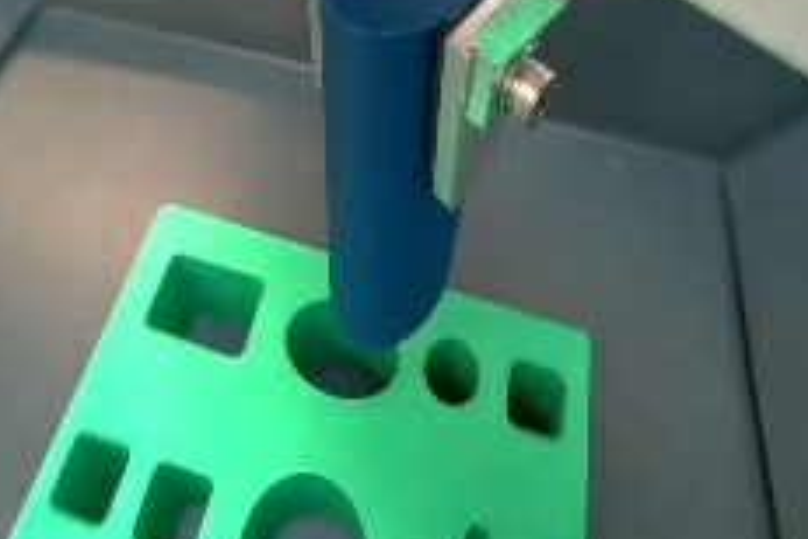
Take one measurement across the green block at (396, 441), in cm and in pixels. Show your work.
Actual span ≈ 23.4 cm
Edges: (57, 441), (585, 441)
Span in pixels = 585 − 57 = 528 px
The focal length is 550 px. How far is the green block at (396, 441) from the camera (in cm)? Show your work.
Depth = focal length × actual span ÷ span in pixels = 550 × 23.4 ÷ 528 = 24.4 cm
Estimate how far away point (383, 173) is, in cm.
13.7
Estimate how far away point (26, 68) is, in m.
0.415
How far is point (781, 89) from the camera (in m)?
0.338
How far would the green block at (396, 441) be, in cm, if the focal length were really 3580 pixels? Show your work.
Depth = focal length × actual span ÷ span in pixels = 3580 × 23.4 ÷ 528 = 158.7 cm
